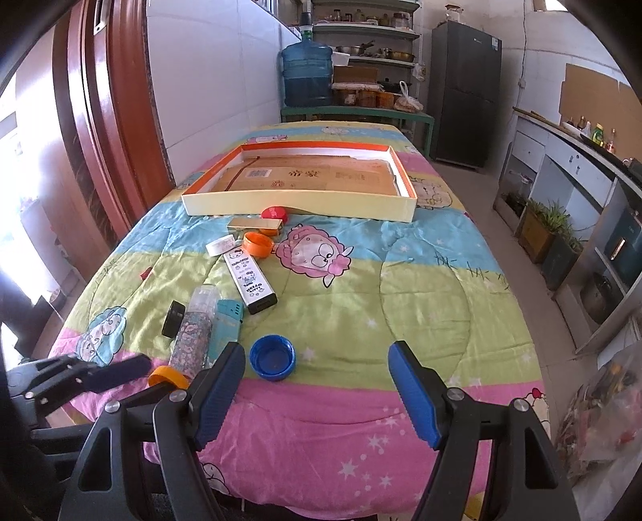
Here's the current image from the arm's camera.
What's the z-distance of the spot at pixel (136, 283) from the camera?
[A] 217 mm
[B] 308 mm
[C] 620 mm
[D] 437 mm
[A] 217 mm
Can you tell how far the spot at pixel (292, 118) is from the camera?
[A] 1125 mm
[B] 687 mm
[A] 1125 mm
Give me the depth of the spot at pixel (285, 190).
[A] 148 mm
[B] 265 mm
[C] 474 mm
[B] 265 mm
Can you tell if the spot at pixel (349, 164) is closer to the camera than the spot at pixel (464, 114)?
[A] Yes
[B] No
[A] Yes
